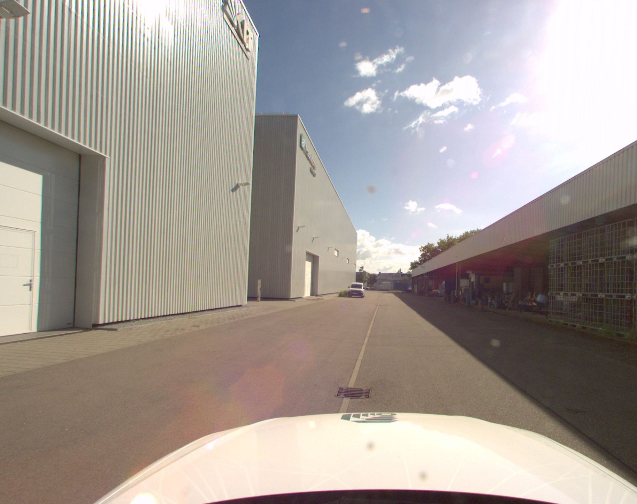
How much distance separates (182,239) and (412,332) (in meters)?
8.71

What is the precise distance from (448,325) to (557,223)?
6210 millimetres

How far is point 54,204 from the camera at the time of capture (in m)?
9.11

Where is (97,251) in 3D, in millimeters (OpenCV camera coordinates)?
(-5571, 45, 9578)

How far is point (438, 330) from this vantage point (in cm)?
1088

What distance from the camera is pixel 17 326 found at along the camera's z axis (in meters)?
8.15

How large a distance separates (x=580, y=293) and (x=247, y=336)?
11441 millimetres

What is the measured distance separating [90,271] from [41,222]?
4.76 ft

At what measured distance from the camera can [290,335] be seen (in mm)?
9673

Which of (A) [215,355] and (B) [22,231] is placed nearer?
(A) [215,355]

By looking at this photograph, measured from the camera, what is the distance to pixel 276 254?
27358 mm

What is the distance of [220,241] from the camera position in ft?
51.3

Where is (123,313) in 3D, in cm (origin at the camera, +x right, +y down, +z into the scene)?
(-532, 172, 1013)

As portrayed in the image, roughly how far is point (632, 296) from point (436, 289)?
4331 centimetres

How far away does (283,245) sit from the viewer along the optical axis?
27285mm

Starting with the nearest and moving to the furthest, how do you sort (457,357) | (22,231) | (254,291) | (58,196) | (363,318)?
(457,357)
(22,231)
(58,196)
(363,318)
(254,291)

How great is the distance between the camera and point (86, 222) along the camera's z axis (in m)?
9.73

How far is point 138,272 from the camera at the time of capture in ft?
35.5

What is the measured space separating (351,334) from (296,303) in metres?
13.7

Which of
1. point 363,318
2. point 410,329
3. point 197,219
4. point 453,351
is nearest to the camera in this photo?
point 453,351

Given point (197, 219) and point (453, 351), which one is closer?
point (453, 351)

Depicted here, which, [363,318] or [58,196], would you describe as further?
[363,318]

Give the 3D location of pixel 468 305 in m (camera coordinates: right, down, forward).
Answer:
(11.38, 3.99, 24.03)
